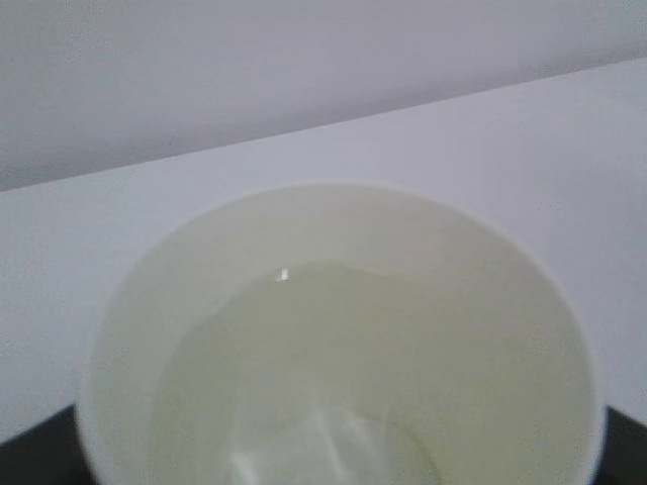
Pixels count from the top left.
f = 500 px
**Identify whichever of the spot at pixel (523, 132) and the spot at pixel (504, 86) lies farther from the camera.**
the spot at pixel (504, 86)

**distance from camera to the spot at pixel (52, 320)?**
about 209 mm

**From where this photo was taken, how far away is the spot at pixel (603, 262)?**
about 235 mm

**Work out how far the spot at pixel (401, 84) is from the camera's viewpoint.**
about 385 mm

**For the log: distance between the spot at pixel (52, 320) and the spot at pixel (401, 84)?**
about 288 mm

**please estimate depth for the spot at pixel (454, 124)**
about 359 mm

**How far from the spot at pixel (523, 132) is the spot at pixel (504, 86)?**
about 103 mm

